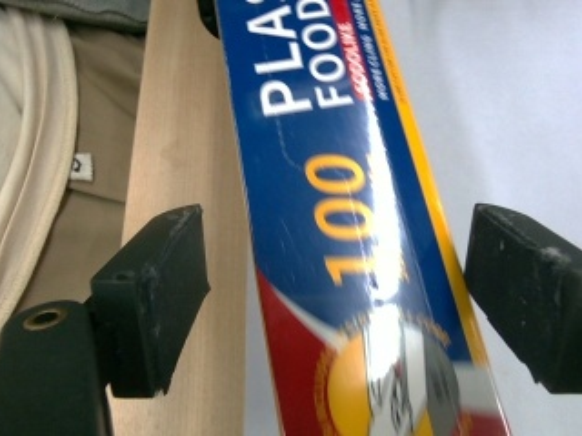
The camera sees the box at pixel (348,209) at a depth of 10 cm.
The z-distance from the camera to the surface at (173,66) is 26 cm.
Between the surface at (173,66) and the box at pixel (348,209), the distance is 20 cm.
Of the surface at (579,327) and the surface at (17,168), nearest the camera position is the surface at (579,327).
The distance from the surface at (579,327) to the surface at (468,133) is 17 cm.
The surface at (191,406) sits 19 cm from the camera.
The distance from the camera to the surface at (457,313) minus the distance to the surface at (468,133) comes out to -13 cm.
